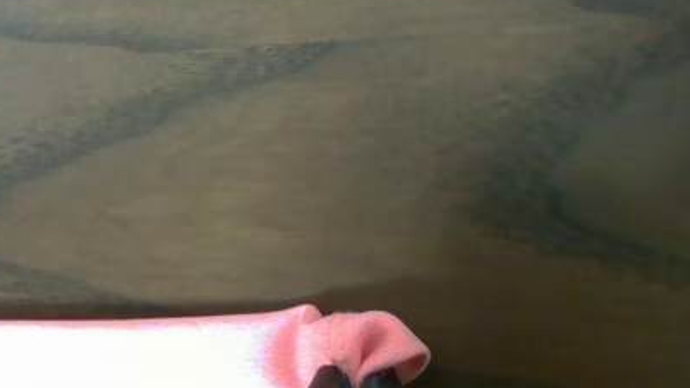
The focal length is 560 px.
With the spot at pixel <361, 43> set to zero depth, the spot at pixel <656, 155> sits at -2.1 cm.
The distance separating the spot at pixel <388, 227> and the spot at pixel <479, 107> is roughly 2.8 cm.
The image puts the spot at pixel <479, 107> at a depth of 10.4 cm.
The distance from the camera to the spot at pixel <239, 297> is 11.0 cm.
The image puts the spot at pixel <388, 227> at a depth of 10.4 cm.
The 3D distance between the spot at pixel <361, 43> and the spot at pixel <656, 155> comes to 5.9 cm.
